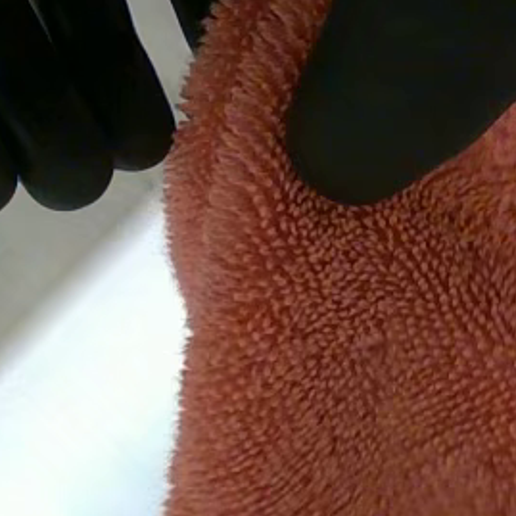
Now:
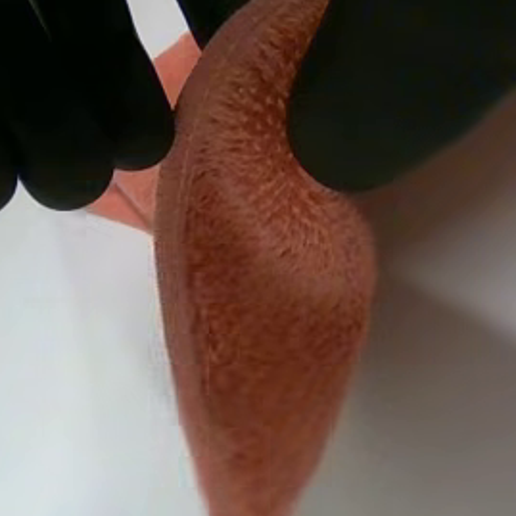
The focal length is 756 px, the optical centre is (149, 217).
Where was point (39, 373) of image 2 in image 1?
out of view
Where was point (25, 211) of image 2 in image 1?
out of view
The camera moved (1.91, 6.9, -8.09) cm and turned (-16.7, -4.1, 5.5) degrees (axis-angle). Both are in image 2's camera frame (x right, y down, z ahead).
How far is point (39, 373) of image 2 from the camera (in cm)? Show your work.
Same point in image 1: out of view, so can't triangulate
Depth by eye ≈ 40.5 cm
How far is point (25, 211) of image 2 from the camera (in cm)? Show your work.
Same point in image 1: out of view, so can't triangulate
Depth by eye ≈ 54.5 cm
